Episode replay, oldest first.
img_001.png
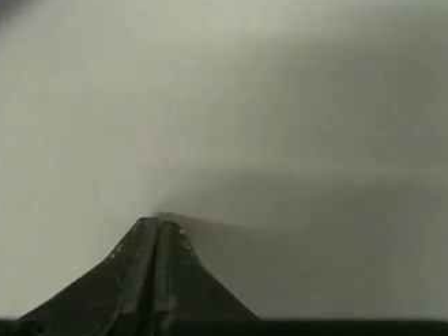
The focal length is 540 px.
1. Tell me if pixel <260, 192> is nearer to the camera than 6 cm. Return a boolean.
False
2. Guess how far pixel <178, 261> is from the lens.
11.1 cm
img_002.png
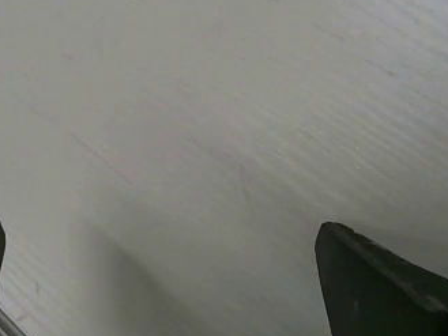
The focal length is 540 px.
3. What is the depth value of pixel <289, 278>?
16.1 cm
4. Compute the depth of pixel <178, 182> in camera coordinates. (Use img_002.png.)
17.4 cm
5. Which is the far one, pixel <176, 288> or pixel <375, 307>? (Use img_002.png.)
Pixel <176, 288>
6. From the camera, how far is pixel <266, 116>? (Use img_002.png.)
15.7 cm
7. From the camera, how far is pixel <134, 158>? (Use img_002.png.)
18.1 cm
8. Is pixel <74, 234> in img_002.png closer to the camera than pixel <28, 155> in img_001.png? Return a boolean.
False
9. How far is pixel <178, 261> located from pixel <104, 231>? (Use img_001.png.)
5.3 cm
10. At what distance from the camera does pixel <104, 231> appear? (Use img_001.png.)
15.8 cm
